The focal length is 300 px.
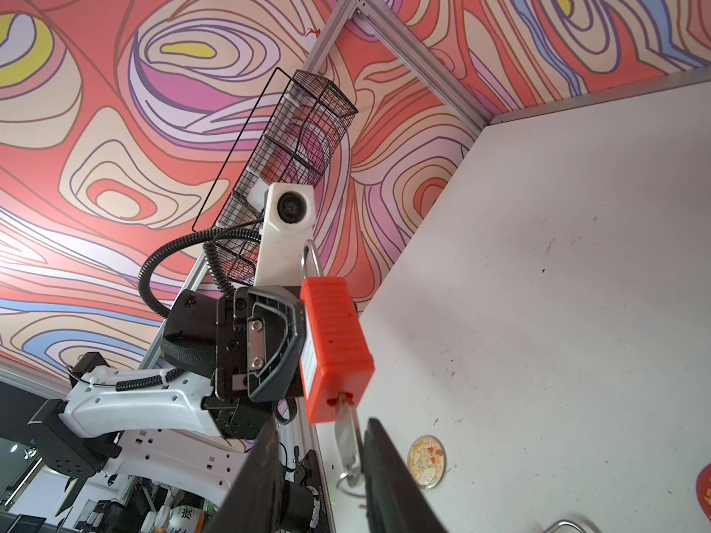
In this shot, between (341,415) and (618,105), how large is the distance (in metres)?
0.549

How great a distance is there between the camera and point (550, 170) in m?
0.483

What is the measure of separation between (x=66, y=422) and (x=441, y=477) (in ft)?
1.414

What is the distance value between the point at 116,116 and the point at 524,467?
80.7cm

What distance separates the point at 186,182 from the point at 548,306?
2.149 feet

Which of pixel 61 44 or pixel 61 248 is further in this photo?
pixel 61 248

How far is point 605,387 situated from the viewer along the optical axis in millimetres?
304

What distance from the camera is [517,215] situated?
1.606 feet

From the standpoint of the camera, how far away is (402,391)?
0.493 m

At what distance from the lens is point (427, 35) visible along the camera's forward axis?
0.617 m

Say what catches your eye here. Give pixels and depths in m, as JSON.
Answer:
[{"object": "red plastic padlock", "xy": [334, 341], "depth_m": 0.109}]

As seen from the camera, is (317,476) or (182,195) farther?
(182,195)

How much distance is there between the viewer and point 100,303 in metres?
0.605

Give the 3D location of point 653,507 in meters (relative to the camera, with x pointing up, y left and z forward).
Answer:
(-0.164, -0.213, 0.249)

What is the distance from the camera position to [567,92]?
0.544m

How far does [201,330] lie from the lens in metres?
0.241

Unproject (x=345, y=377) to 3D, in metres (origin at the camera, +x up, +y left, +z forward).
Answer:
(-0.037, 0.004, 0.105)
